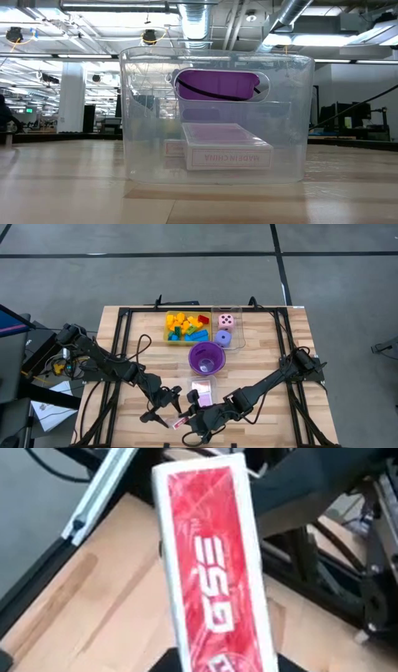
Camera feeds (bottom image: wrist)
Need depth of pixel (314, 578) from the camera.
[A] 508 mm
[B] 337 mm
[A] 508 mm
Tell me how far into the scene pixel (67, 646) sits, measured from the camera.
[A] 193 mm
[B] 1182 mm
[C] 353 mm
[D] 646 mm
[C] 353 mm
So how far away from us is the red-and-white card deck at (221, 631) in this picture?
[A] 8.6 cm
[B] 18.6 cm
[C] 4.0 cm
[A] 8.6 cm
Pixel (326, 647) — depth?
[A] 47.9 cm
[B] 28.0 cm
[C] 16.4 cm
[A] 47.9 cm
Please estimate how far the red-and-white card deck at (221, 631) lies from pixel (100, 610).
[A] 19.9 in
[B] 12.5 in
[B] 12.5 in
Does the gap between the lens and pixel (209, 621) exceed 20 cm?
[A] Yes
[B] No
[B] No
